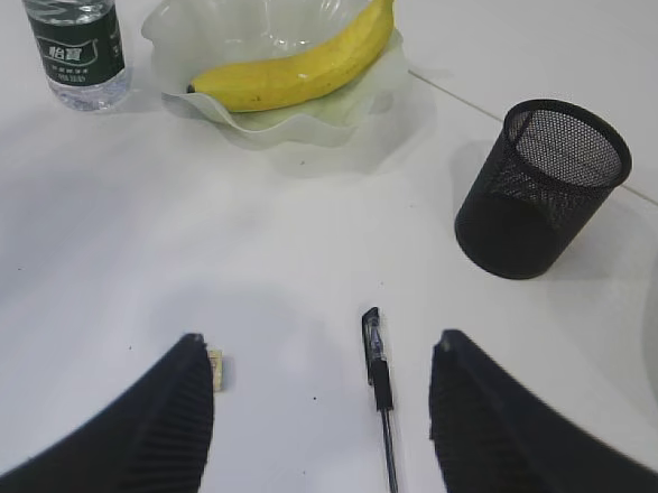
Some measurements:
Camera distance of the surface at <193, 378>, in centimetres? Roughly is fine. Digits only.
10
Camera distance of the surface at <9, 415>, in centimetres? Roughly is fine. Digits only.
31
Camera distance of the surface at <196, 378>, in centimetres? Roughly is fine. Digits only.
10
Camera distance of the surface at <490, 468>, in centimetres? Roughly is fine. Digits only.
9
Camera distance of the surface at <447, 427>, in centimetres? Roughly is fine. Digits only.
11
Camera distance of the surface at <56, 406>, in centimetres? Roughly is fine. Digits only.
32
